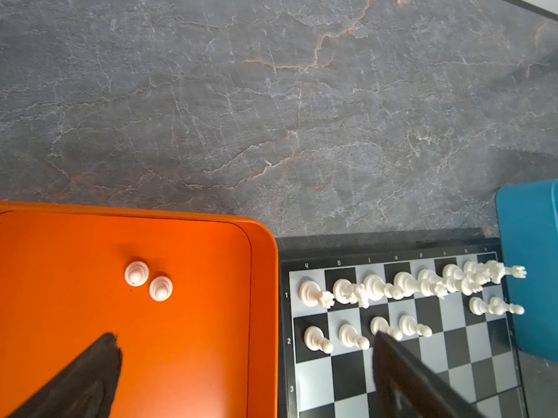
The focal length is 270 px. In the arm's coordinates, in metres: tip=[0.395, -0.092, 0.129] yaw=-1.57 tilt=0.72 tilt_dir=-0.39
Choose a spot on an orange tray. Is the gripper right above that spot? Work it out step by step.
Orange tray: at (5, 288)
Spot straight below the gripper: (194, 292)
Error right in the image ≈ -0.117 m
Error up in the image ≈ 0.008 m
Image right, in the arm's axes = (cos(yaw), sin(yaw)) = (cos(-1.57), sin(-1.57)) = (0.001, -1.000)
Image up, in the arm's axes = (-sin(yaw), cos(yaw)) = (1.000, 0.001)
Move = error right × image right + error up × image up = -0.117 × (0.001, -1.000) + 0.008 × (1.000, 0.001) = (0.008, 0.117) m
New position = tip + move = (0.395, -0.092) + (0.008, 0.117) = (0.403, 0.025) m
Length of the move = √(0.008² + 0.117²) = 0.117 m
Lined up (within 0.02 m)? 0.117 ≥ 0.02, so no
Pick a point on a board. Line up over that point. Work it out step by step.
Board: at (469, 352)
Spot straight below the gripper: (194, 292)
Error right in the image ≈ 0.266 m
Error up in the image ≈ -0.064 m
Image right, in the arm's axes = (cos(yaw), sin(yaw)) = (cos(-1.57), sin(-1.57)) = (0.001, -1.000)
Image up, in the arm's axes = (-sin(yaw), cos(yaw)) = (1.000, 0.001)
Move = error right × image right + error up × image up = 0.266 × (0.001, -1.000) + (-0.064) × (1.000, 0.001) = (-0.064, -0.266) m
New position = tip + move = (0.395, -0.092) + (-0.064, -0.266) = (0.331, -0.358) m
Length of the move = √((-0.064)² + (-0.266)²) = 0.274 m
Lined up to begin with (within 0.02 m)? 0.274 ≥ 0.02, so no
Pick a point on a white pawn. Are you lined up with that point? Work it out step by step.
White pawn: at (315, 342)
Spot straight below the gripper: (194, 292)
Error right in the image ≈ 0.088 m
Error up in the image ≈ -0.034 m
Image right, in the arm's axes = (cos(yaw), sin(yaw)) = (cos(-1.57), sin(-1.57)) = (0.001, -1.000)
Image up, in the arm's axes = (-sin(yaw), cos(yaw)) = (1.000, 0.001)
Move = error right × image right + error up × image up = 0.088 × (0.001, -1.000) + (-0.034) × (1.000, 0.001) = (-0.034, -0.088) m
New position = tip + move = (0.395, -0.092) + (-0.034, -0.088) = (0.361, -0.180) m
Length of the move = √((-0.034)² + (-0.088)²) = 0.094 m
Lined up (within 0.02 m)? 0.094 ≥ 0.02, so no
